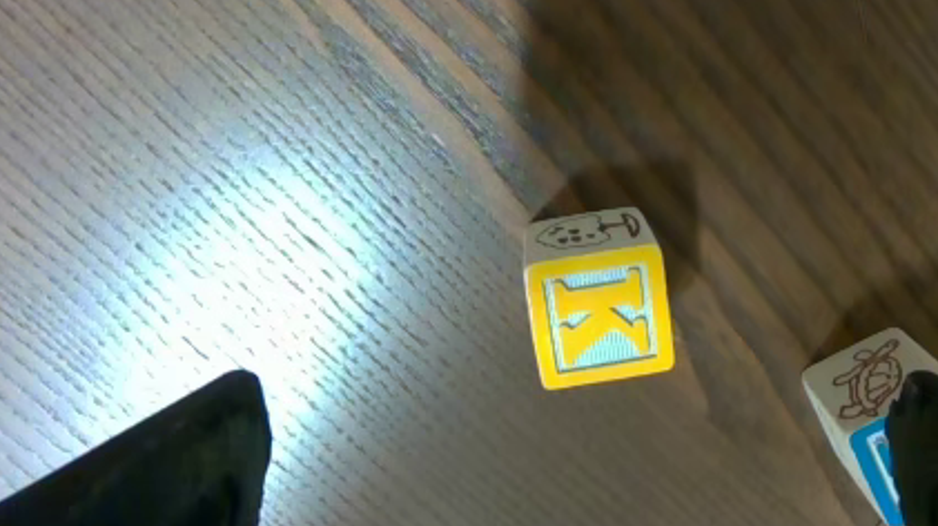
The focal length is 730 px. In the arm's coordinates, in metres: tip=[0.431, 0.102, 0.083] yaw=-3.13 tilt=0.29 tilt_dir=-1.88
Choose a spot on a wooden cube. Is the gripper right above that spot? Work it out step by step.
Wooden cube: pixel (595, 279)
Going straight down, the gripper lands at: (541, 268)
Gap right in the image ≈ 0.012 m
Gap up in the image ≈ -0.002 m
Image right, in the arm's axes = (cos(yaw), sin(yaw)) = (cos(-3.13), sin(-3.13)) = (-1.000, -0.012)
Image up, in the arm's axes = (-sin(yaw), cos(yaw)) = (0.012, -1.000)
Move = gap right × image right + gap up × image up = 0.012 × (-1.000, -0.012) + (-0.002) × (0.012, -1.000) = (-0.012, 0.002) m
New position = tip + move = (0.431, 0.102) + (-0.012, 0.002) = (0.419, 0.104) m
Length of the move = √((-0.012)² + 0.002²) = 0.012 m
Lined up (within 0.02 m)? 0.012 < 0.02, so yes
